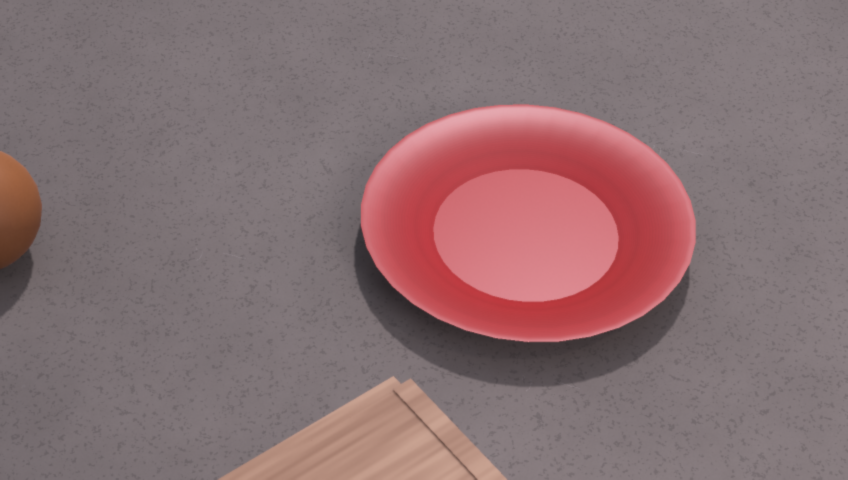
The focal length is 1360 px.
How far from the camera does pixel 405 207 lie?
63.6cm

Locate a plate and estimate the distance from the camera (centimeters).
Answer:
(528, 223), 64.0 centimeters

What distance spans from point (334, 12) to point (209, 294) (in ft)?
0.708

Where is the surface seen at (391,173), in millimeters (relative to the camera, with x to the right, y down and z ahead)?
(-15, -32, 646)

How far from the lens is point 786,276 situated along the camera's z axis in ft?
2.049

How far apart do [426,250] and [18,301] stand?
184 mm

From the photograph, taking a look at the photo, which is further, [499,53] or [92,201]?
[499,53]

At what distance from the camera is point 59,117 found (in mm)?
693

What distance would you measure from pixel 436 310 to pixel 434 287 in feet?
0.059

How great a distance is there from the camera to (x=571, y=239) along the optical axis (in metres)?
0.633

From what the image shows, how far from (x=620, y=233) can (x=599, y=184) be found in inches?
1.25

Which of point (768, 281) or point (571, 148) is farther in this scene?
point (571, 148)

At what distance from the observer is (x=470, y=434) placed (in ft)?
1.838

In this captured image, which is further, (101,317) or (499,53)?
(499,53)

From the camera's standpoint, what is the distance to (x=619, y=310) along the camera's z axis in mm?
589

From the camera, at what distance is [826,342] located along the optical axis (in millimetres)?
597

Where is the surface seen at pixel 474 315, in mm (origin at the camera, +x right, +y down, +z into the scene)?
(22, 33, 587)

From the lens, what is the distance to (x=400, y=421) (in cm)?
33.4
